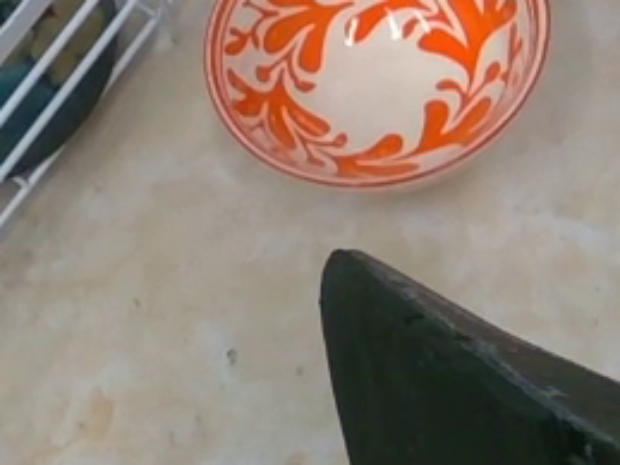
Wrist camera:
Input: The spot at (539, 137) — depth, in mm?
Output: Approximately 405 mm.
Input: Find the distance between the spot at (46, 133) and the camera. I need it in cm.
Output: Approximately 40.1 cm.
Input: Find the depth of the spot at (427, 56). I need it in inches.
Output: Approximately 16.0 in.
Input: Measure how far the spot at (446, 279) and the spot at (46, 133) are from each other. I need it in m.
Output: Approximately 0.159 m.
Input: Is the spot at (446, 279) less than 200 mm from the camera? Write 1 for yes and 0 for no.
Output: 0
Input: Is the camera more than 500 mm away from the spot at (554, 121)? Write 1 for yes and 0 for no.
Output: 0
